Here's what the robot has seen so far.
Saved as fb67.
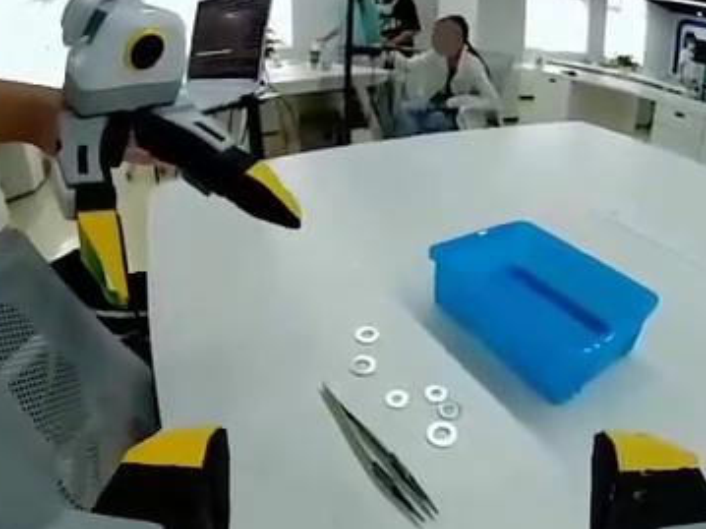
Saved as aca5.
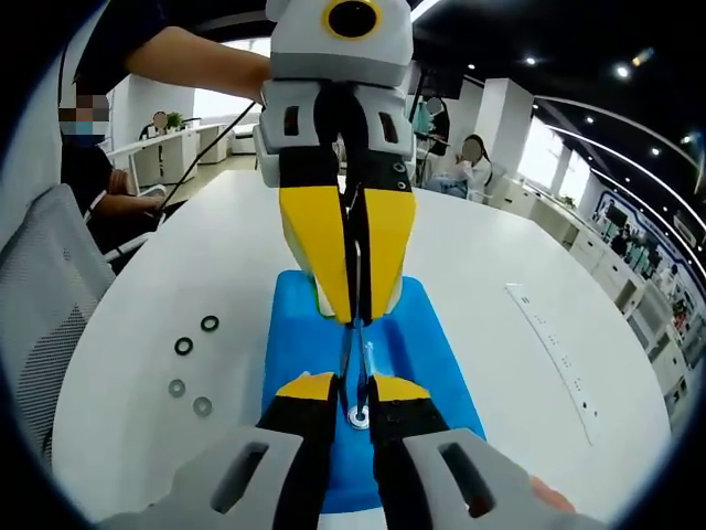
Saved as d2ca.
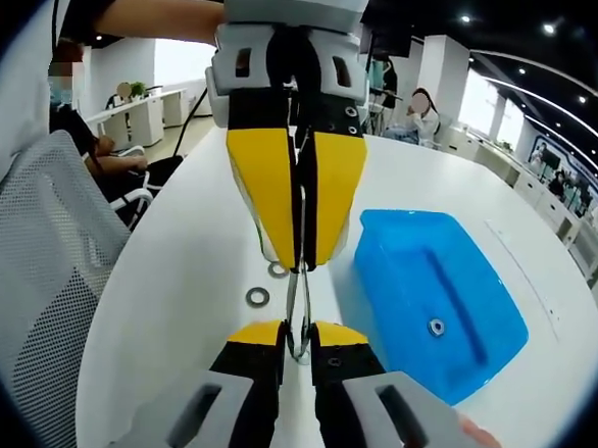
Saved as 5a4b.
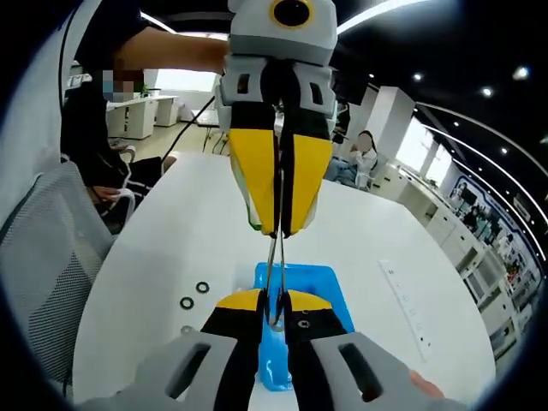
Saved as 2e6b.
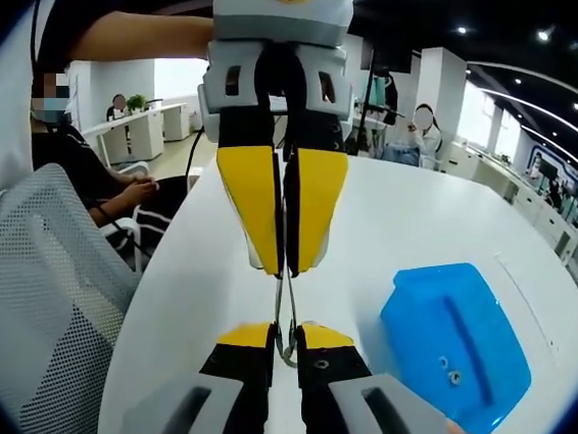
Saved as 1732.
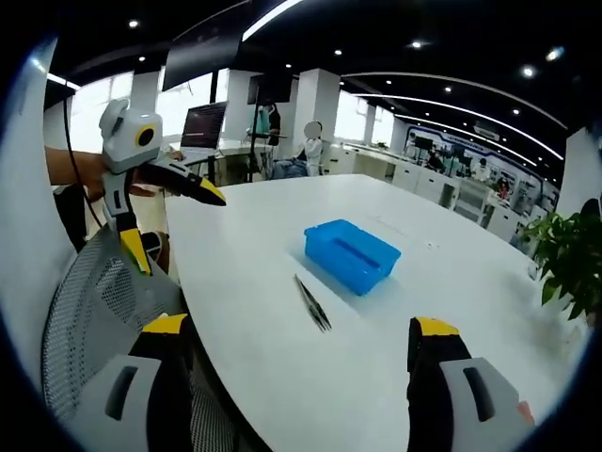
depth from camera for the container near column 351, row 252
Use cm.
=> 43.1 centimeters.
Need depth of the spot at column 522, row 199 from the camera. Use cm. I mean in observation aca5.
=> 232.2 centimeters.
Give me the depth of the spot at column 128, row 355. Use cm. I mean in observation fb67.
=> 29.5 centimeters.
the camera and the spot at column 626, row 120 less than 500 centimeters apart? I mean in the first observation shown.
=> Yes.
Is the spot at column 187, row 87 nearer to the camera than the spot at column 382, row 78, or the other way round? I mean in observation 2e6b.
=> The spot at column 382, row 78.
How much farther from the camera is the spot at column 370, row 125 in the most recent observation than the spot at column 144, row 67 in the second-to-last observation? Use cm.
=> 221.3 centimeters.
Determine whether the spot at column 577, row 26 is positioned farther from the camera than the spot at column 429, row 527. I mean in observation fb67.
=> Yes.
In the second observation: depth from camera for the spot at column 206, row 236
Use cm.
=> 29.0 centimeters.
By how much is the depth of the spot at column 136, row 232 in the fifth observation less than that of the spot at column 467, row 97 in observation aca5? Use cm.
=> 260.8 centimeters.
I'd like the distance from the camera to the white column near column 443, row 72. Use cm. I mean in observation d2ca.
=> 245.9 centimeters.
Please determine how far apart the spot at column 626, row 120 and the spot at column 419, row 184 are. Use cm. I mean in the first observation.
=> 319.8 centimeters.
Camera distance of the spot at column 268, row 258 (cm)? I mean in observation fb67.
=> 45.0 centimeters.
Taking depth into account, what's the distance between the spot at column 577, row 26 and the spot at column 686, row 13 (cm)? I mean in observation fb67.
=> 210.2 centimeters.
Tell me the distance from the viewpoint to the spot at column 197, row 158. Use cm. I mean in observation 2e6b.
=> 266.2 centimeters.
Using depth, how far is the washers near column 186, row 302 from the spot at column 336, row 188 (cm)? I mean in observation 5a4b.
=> 67.0 centimeters.
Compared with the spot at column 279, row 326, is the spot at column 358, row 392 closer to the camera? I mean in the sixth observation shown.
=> Yes.
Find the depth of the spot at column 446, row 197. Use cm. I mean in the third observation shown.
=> 35.5 centimeters.
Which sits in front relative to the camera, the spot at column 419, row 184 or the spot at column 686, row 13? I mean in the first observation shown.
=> The spot at column 419, row 184.
